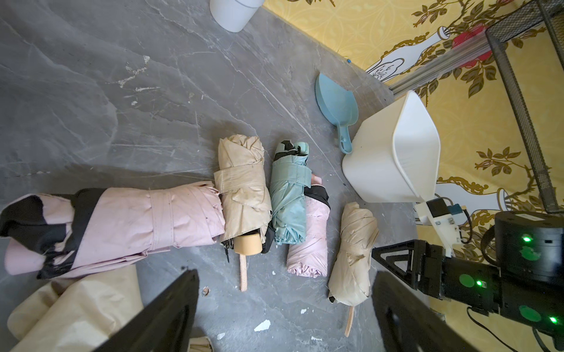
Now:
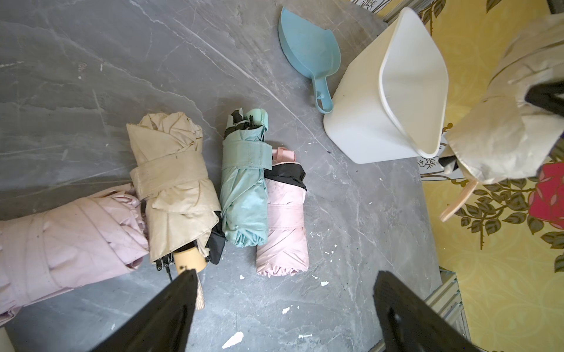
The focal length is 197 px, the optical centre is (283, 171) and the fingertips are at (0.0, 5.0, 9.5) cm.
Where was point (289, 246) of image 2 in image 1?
[316, 251]
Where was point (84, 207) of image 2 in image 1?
[192, 190]
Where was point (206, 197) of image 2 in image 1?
[267, 199]
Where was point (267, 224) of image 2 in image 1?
[305, 228]
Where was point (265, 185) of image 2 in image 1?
[304, 199]
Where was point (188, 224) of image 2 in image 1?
[255, 215]
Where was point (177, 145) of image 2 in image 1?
[253, 158]
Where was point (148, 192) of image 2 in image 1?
[229, 188]
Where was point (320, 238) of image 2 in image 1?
[334, 254]
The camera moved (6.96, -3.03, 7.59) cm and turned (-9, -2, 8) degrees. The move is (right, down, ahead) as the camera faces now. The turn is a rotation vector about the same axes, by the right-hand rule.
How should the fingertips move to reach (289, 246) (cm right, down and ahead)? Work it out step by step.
In image 1: (316, 251)
Lens distortion: small
Without the rotation = (316, 251) rotated by (9, 2, -8) degrees = (330, 212)
Parallax in x = 330 - 289 = 41 px
Pixels from centre = 330 - 283 = 47 px
Depth = (focal length · move right - pixels from centre · move ahead) / parallax = (197 · 6.96 - 47 · 7.59) / 41 = (1371.12 - 356.73) / 41 = 1014.39 / 41 = 24.7 cm
Right of the camera ≈ 0.8 cm
Down from the camera ≈ 8.9 cm
From the fingertips = (right, down, depth) - fingertips = (0.8, 8.9, 24.7) - (0.0, 5.0, 9.5) = (0.8, 3.9, 15.2) cm
Is that point where the fingertips would close? no
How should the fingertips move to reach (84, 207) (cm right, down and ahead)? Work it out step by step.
In image 1: (192, 190)
Lens distortion: small
Without the rotation = (192, 190) rotated by (9, 2, -8) degrees = (202, 171)
Parallax in x = 202 - 84 = 118 px
Pixels from centre = 202 - 283 = -81 px
Depth = (focal length · move right - pixels from centre · move ahead) / parallax = (197 · 6.96 - (-81) · 7.59) / 118 = (1371.12 - (-614.79)) / 118 = 1985.91 / 118 = 16.8 cm
Right of the camera ≈ -17.0 cm
Down from the camera ≈ 2.9 cm
From the fingertips = (right, down, depth) - fingertips = (-17.0, 2.9, 16.8) - (0.0, 5.0, 9.5) = (-17.0, -2.1, 7.3) cm
Is that point where the fingertips would close? no
